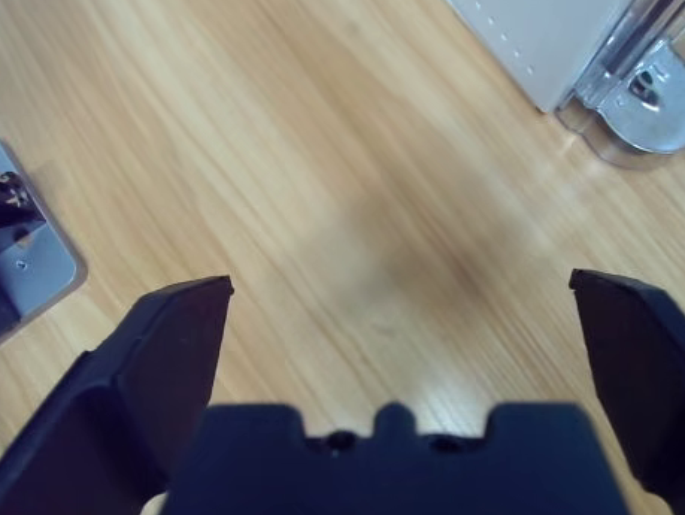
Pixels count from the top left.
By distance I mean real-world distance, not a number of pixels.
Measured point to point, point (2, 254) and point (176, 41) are 16.1 centimetres apart.
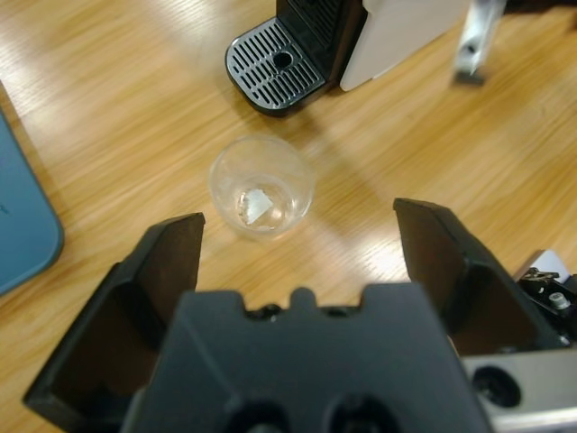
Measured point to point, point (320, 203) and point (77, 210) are 22.7 centimetres apart.
